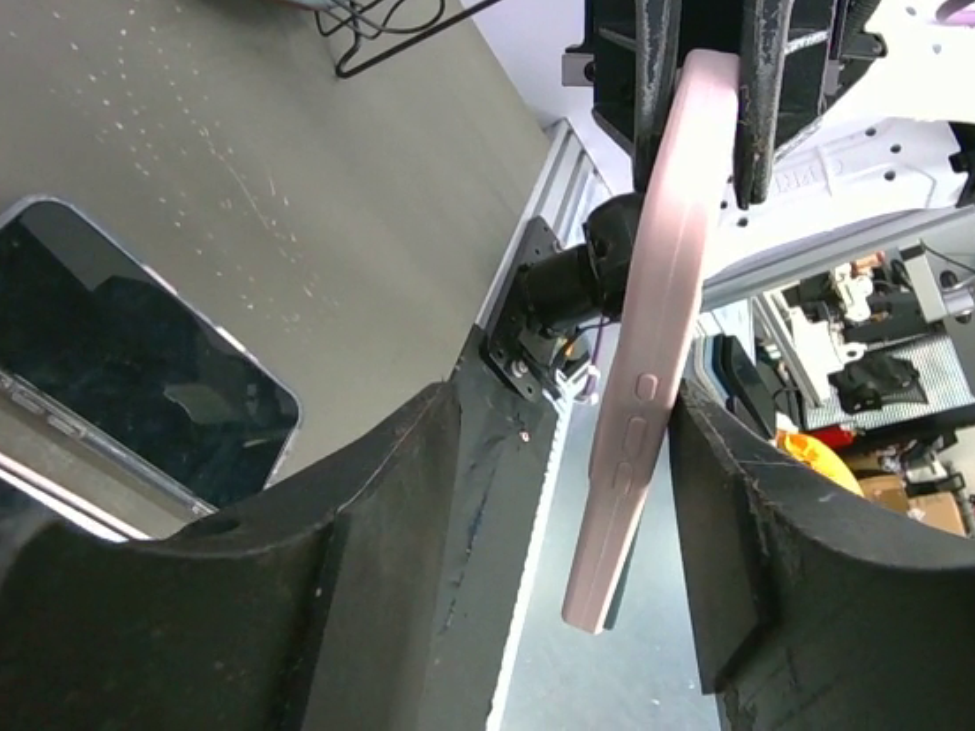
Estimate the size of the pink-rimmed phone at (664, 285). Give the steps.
Real size ≈ 12.6 cm
Opposite edges: (585, 629), (718, 53)
Apparent size = √((718 − 585)² + (629 − 53)²) = 591 px
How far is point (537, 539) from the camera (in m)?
0.497
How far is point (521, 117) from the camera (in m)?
0.733
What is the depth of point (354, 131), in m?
0.474
